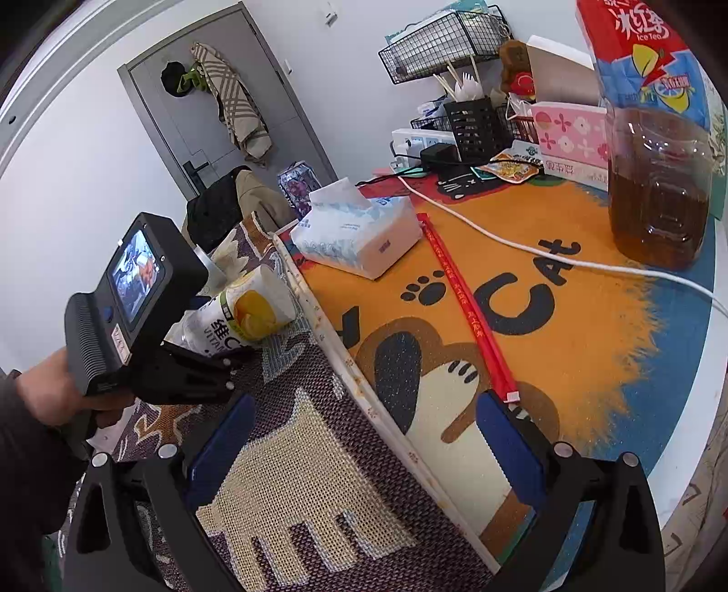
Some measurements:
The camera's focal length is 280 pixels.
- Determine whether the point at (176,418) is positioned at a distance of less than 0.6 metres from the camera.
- Yes.
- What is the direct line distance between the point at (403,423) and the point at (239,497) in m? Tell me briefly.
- About 0.131 metres.
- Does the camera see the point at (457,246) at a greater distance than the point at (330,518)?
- Yes.
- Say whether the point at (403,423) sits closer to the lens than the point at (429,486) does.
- No.
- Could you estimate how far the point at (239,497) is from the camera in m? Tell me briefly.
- The point at (239,497) sits about 0.153 metres away.
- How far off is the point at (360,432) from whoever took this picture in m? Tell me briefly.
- I'd estimate 0.155 metres.
